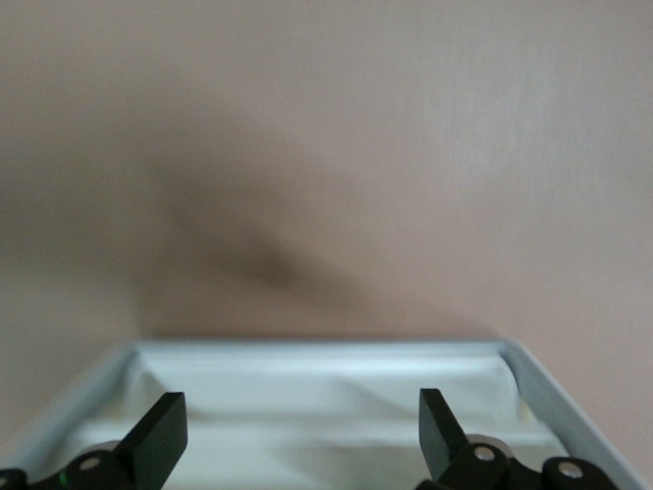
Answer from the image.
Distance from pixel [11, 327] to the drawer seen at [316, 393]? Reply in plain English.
Straight line: 23.3 cm.
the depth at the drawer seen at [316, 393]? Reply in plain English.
Roughly 27.0 cm from the viewpoint.
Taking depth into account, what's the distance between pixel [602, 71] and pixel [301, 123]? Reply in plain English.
17.7 cm
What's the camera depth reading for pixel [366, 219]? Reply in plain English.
I'd estimate 25.8 cm.
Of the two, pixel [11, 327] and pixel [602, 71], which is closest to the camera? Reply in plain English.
Pixel [602, 71] is in front.
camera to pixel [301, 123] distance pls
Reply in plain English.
Estimated at 24.0 cm.
